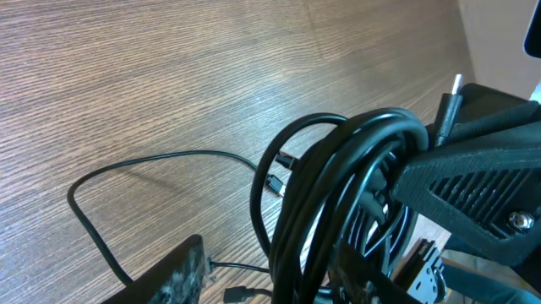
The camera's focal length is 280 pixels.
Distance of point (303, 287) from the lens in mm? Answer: 90 mm
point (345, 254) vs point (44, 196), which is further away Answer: point (44, 196)
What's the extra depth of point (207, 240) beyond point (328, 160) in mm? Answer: 171 mm
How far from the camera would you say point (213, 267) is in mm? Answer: 262 mm
